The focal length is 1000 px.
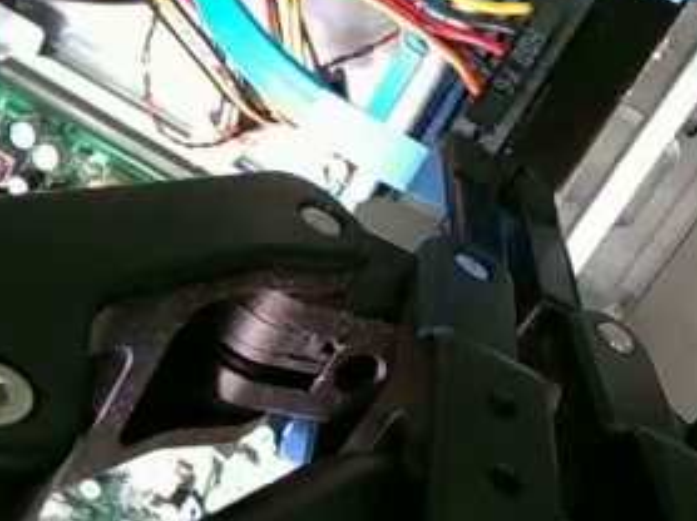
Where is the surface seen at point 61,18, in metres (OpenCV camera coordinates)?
(-0.092, -0.078, 0.327)

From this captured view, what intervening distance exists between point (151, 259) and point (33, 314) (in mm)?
15

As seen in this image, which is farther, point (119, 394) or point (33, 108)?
point (33, 108)

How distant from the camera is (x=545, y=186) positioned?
0.514ft

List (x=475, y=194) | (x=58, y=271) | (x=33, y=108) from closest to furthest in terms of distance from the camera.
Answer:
1. (x=58, y=271)
2. (x=475, y=194)
3. (x=33, y=108)

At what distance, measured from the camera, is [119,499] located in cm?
37.0

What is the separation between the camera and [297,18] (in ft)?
0.817

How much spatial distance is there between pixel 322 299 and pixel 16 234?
35mm

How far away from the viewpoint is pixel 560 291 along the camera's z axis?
13.3 cm

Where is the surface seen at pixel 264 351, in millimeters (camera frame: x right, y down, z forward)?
(-9, 10, 110)

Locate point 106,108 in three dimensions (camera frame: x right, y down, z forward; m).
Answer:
(-0.079, -0.050, 0.332)

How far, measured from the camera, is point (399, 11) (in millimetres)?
164

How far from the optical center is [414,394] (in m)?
0.096

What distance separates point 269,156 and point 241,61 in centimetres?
16.8

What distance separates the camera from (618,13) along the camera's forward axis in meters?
0.162

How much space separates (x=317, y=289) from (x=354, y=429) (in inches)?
0.70

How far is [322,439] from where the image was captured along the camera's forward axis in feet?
0.383

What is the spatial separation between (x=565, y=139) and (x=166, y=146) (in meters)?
0.189

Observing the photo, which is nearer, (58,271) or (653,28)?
(58,271)

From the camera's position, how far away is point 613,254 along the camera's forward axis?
0.329 meters

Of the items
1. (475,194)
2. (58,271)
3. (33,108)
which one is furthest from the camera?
(33,108)

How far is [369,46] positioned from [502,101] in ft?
0.517
